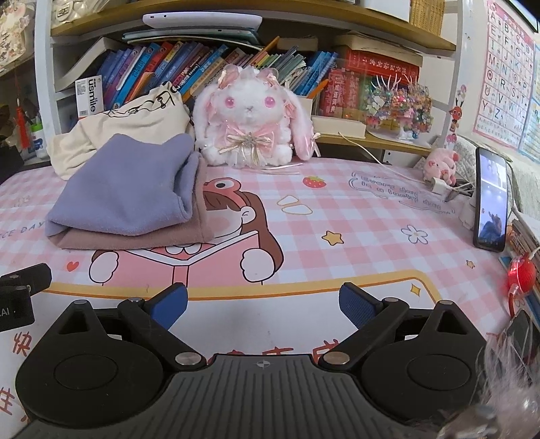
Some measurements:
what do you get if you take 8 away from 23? 23 minus 8 is 15.
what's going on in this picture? a robot gripper is reaching over a table with a cartoon-patterned tablecloth, with folded cloth, a plush toy and a shelf of books toward the back.
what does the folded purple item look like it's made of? soft fabric
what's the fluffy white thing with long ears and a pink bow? it's a plush rabbit.
How far off is the plush rabbit at (251, 118) from pixel (141, 281), in millimeters? 286
